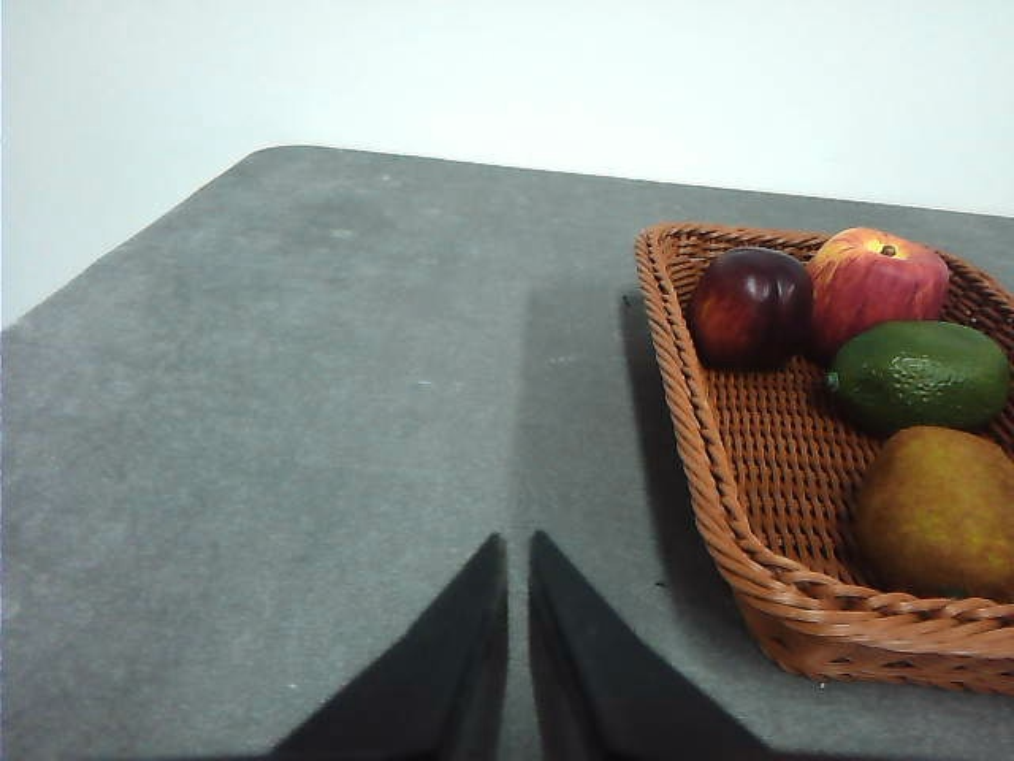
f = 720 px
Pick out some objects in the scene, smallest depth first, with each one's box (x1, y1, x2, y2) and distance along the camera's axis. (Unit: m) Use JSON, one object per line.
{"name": "brown pear", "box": [854, 426, 1014, 602], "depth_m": 0.246}
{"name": "brown wicker basket", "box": [635, 224, 1014, 694], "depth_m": 0.323}
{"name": "green avocado", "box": [825, 320, 1011, 434], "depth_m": 0.327}
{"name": "red apple", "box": [689, 247, 813, 369], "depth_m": 0.363}
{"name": "red apple", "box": [806, 228, 949, 361], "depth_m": 0.364}

